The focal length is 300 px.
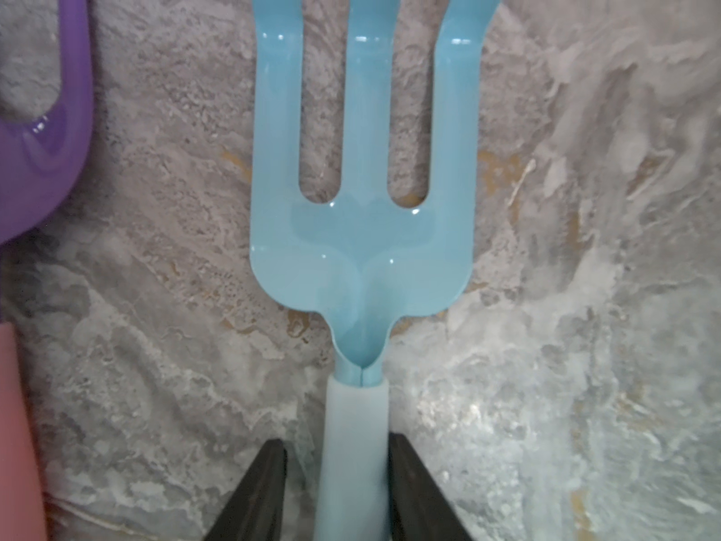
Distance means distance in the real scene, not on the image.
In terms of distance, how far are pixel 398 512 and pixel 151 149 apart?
11.5 centimetres

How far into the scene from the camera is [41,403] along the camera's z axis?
86 mm

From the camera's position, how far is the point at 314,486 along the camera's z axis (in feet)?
0.31

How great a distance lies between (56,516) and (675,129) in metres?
0.23

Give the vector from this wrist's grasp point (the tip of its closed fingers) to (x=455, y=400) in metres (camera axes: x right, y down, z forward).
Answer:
(0.038, -0.014, 0.004)

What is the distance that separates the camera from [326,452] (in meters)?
0.08

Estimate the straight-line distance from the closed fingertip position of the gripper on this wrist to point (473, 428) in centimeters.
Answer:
4.5

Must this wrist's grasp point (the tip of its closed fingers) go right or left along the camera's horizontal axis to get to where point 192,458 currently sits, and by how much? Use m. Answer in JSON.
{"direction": "left", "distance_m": 0.045}

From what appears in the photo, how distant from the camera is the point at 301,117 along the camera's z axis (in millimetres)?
89

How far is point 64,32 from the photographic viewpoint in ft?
0.26

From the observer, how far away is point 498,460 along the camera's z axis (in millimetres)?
101

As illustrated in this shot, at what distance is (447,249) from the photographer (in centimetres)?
9.2

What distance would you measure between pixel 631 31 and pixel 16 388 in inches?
8.10

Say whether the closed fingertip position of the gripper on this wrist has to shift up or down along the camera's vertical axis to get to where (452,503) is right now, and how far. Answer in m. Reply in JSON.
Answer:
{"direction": "down", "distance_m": 0.019}

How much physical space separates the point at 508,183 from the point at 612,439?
0.09 m

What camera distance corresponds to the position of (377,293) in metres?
0.09

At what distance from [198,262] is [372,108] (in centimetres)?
6.7

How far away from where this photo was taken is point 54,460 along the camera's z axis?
0.09 m

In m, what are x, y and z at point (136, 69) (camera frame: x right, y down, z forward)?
(-0.065, -0.055, 0.084)

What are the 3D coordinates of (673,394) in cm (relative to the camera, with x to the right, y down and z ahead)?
(10.0, 3.7, 10.6)

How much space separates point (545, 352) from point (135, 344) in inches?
5.05

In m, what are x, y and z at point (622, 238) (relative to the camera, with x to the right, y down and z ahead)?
(0.081, -0.009, 0.102)
